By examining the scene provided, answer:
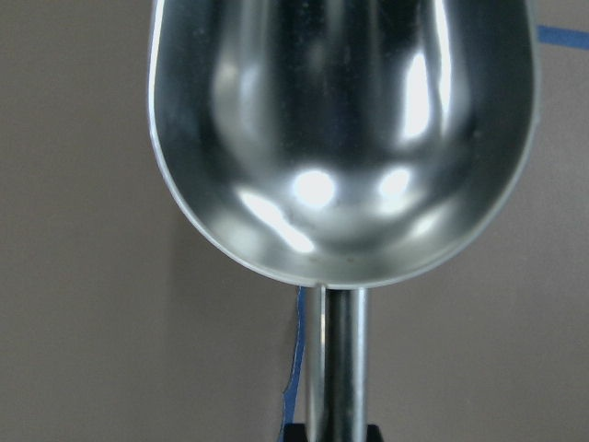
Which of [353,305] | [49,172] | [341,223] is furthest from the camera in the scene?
[49,172]

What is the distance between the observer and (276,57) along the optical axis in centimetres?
13.5

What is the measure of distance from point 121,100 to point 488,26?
216 millimetres

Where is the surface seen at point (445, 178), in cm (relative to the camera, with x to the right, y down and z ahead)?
(4.7, -1.3, 13.4)

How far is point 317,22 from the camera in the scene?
13.4 cm

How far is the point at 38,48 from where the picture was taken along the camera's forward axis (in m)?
0.262

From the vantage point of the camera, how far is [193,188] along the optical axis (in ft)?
0.405

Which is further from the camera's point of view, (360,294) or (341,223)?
(341,223)

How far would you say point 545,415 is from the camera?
0.290 m

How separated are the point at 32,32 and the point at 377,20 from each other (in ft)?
0.763

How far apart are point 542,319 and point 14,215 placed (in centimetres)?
35.3

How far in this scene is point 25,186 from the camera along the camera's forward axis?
0.898ft

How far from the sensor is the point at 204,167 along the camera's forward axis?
0.422 feet

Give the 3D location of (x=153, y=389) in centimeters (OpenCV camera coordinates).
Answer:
(-9.8, 11.6, 29.2)

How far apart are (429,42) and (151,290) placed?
22.7 centimetres

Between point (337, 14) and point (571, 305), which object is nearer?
point (337, 14)

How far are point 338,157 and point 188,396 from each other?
0.228 metres

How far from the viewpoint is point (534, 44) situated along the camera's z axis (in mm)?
127

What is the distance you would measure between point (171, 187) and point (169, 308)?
186 millimetres

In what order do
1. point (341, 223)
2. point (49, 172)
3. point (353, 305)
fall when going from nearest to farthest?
point (353, 305)
point (341, 223)
point (49, 172)

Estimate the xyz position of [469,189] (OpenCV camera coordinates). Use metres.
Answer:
(0.054, -0.009, 0.131)

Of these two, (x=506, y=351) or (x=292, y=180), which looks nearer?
(x=292, y=180)

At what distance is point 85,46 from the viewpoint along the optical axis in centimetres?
26.1
